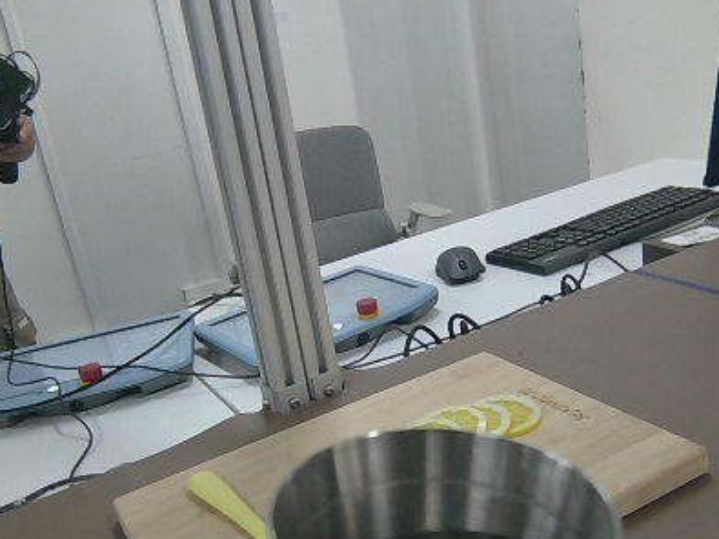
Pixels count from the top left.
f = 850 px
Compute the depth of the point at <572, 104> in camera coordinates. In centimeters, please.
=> The depth is 252.6 cm.
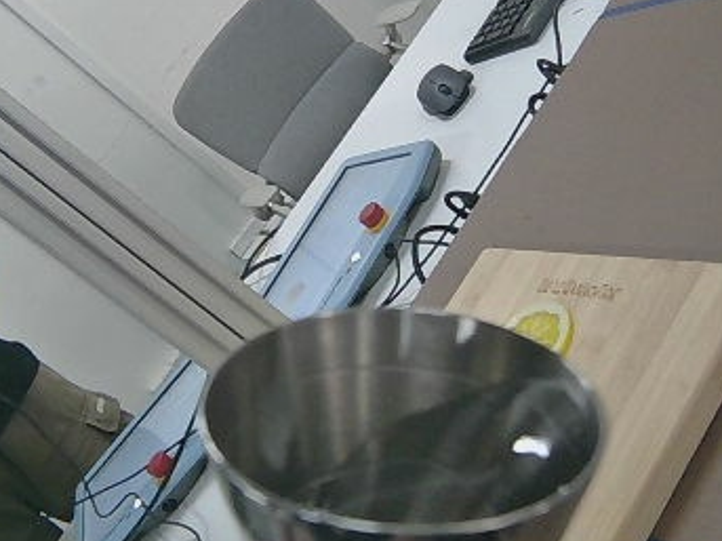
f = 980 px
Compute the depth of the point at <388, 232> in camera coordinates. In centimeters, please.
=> The depth is 106.1 cm.
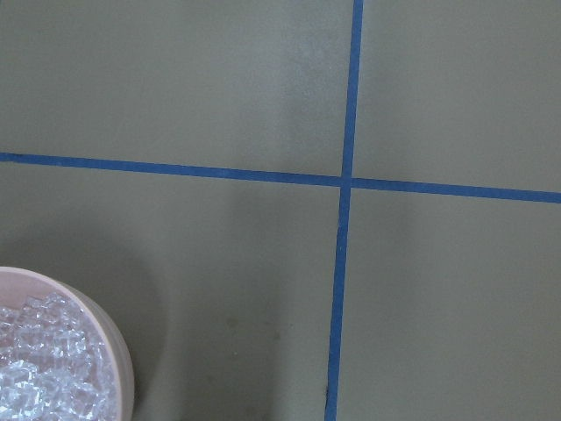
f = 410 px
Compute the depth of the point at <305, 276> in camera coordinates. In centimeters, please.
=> The depth is 38.0 cm.
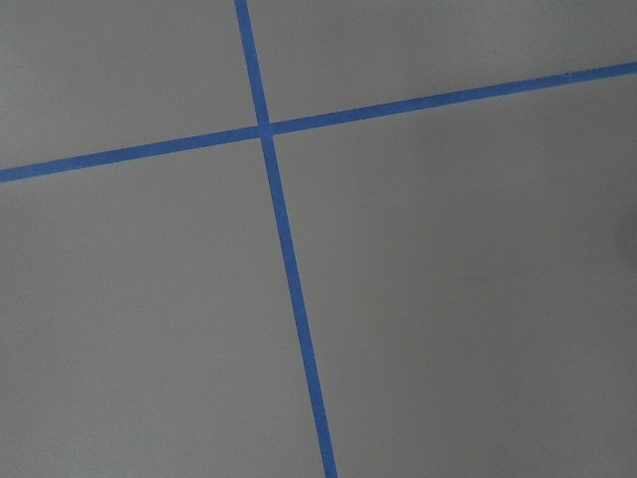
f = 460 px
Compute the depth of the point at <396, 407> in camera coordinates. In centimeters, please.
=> The depth is 38.6 cm.
